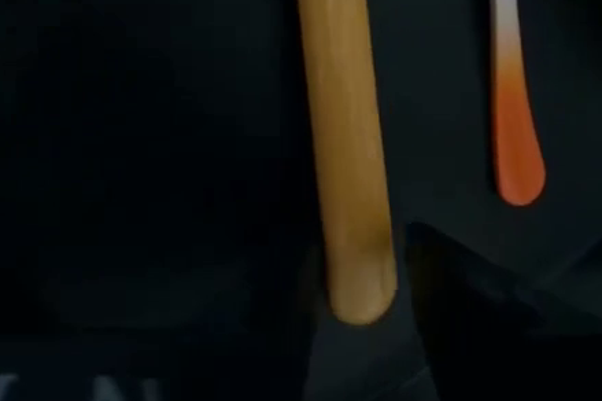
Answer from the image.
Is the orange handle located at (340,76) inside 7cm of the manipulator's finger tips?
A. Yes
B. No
A
